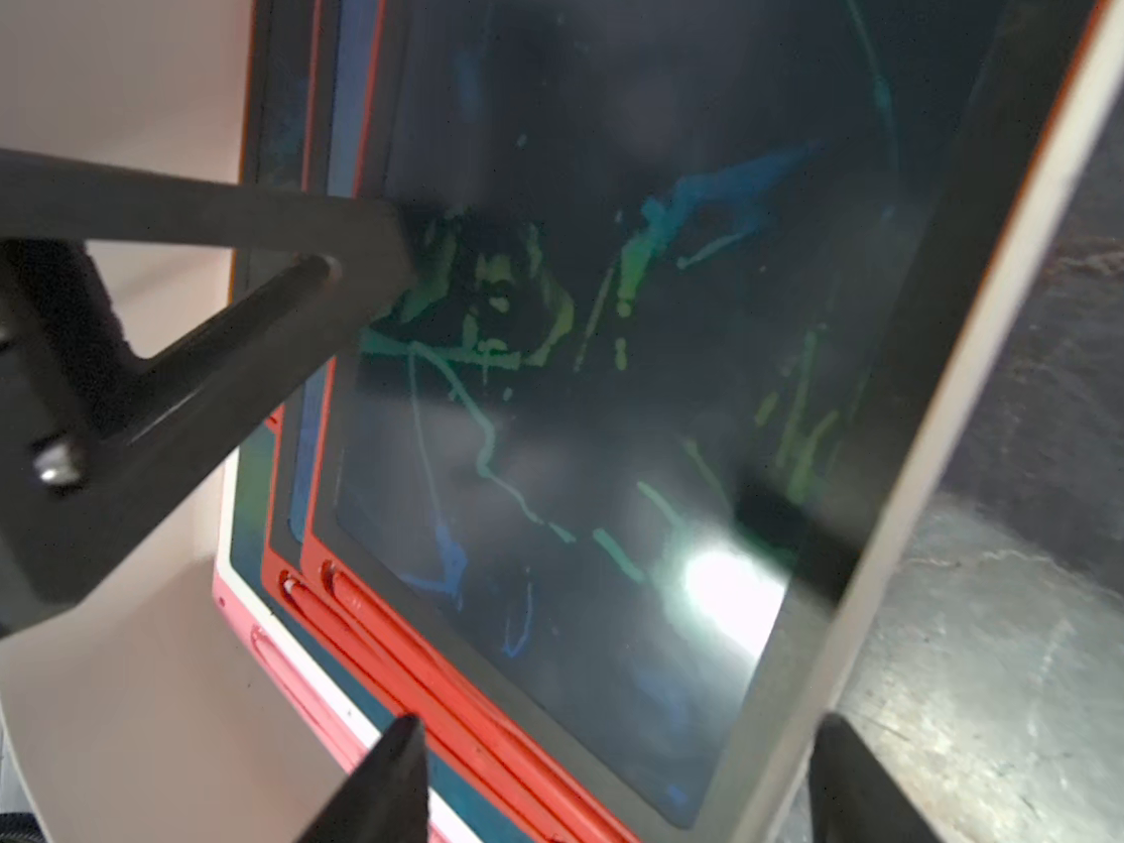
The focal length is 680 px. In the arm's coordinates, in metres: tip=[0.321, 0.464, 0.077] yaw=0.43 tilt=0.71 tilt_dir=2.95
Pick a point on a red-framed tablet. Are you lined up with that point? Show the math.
Red-framed tablet: pixel (683, 38)
Going straight down, the gripper lands at: (749, 638)
Offset right in the picture ≈ -0.007 m
Offset up in the picture ≈ 0.101 m
Picture right, in the arm's axes = (cos(yaw), sin(yaw)) = (cos(0.43), sin(0.43)) = (0.909, 0.417)
Picture up, in the arm's axes = (-sin(yaw), cos(yaw)) = (-0.417, 0.909)
Move = offset right × picture right + offset up × picture up = -0.007 × (0.909, 0.417) + 0.101 × (-0.417, 0.909) = (-0.048, 0.089) m
Target = tip + move = (0.321, 0.464) + (-0.048, 0.089) = (0.273, 0.553) m
Distance to move = √((-0.048)² + 0.089²) = 0.101 m
Lined up (within 0.02 m)? 0.101 ≥ 0.02, so no
